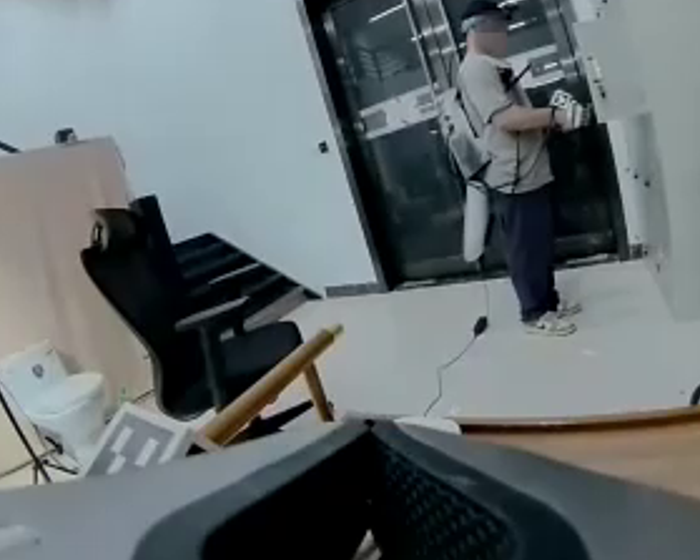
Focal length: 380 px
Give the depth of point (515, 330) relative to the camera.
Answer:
~197.0 centimeters.
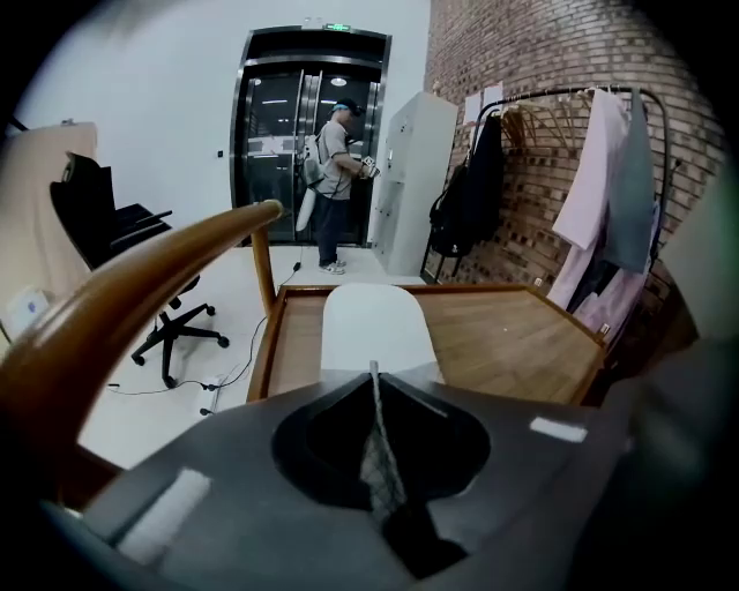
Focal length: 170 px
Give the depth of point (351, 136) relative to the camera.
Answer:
~192.3 centimeters.
